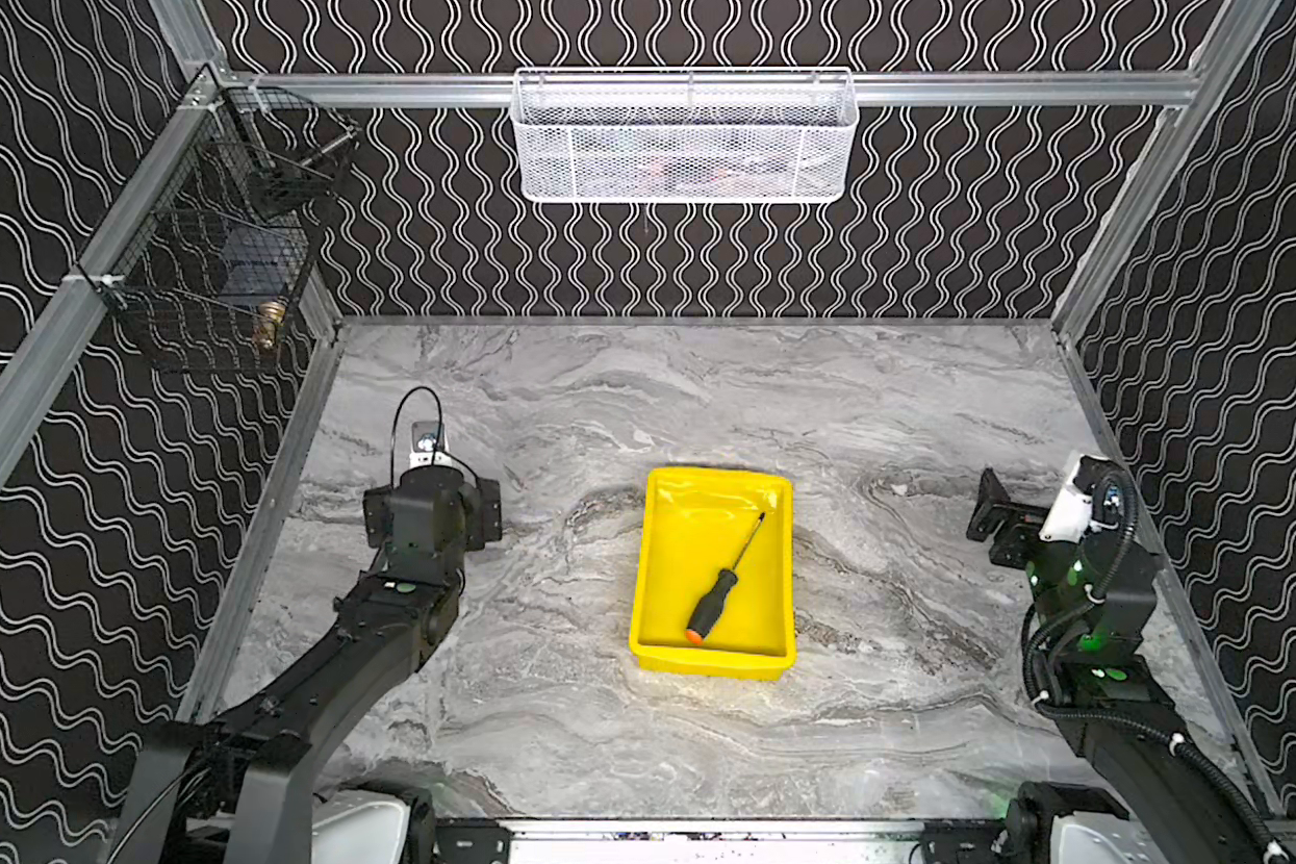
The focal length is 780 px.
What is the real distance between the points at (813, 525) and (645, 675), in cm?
29.1
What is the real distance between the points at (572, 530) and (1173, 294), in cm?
84.3
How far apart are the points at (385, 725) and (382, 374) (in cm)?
52.1
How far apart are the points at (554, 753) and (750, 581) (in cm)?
30.2
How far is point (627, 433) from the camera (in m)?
1.095
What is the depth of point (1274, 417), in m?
0.842
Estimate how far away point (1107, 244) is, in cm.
112.0
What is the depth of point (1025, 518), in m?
0.742
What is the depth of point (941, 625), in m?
0.919
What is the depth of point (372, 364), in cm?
117.7
